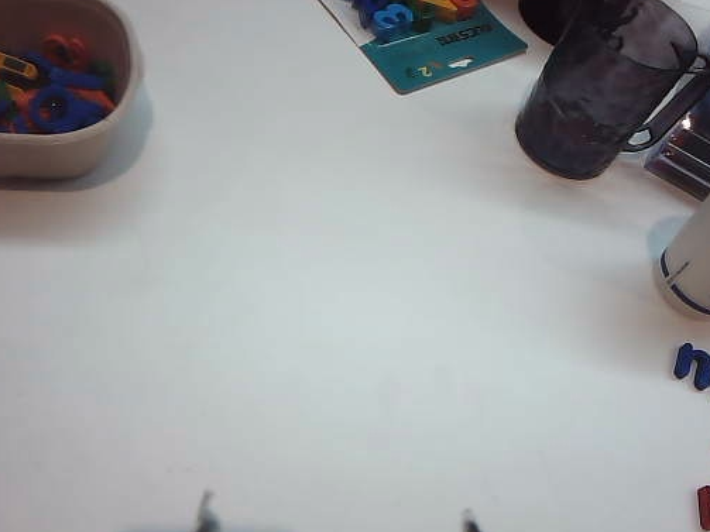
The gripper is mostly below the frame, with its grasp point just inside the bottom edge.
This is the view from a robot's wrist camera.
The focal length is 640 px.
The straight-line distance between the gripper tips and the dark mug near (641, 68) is 0.344 metres.
